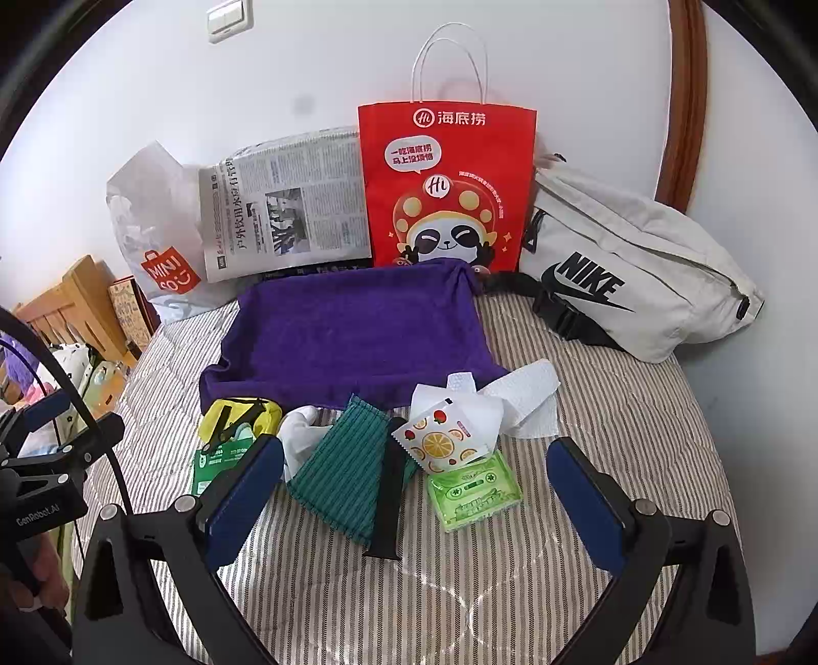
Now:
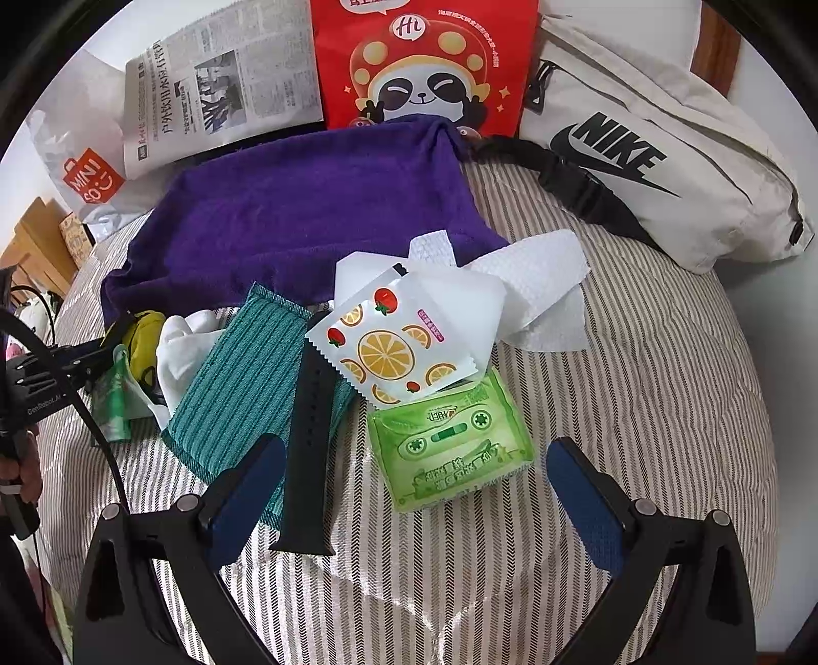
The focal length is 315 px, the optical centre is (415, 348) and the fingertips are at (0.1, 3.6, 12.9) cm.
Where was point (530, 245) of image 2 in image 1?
[520, 374]
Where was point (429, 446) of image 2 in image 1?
[463, 492]
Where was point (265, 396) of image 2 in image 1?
[363, 467]
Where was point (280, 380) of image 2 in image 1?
[373, 458]
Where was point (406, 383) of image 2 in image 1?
[449, 460]
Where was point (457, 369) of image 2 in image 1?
[477, 451]
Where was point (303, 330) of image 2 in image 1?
[387, 428]
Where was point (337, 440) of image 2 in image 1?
[406, 493]
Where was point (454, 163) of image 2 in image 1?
[471, 302]
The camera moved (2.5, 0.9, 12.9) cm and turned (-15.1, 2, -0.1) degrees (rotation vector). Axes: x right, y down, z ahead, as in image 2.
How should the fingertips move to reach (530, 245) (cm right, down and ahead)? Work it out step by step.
Same point in image 1: (520, 374)
Lens distortion: too large to triangulate
Estimated depth ~ 17.7 cm
Right of the camera ~ 7.1 cm
Down from the camera ~ -6.3 cm
Offset = (right, down, depth) - fingertips = (7.1, -6.3, 17.7) - (0.1, 3.6, 12.9) = (7.0, -9.9, 4.8) cm
Between the fingers? no
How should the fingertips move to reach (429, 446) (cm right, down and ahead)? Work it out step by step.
Same point in image 1: (463, 492)
Lens distortion: too large to triangulate
Estimated depth ~ 13.9 cm
Right of the camera ~ 0.6 cm
Down from the camera ~ 4.5 cm
Offset = (right, down, depth) - fingertips = (0.6, 4.5, 13.9) - (0.1, 3.6, 12.9) = (0.5, 0.9, 1.0) cm
Between the fingers? maybe
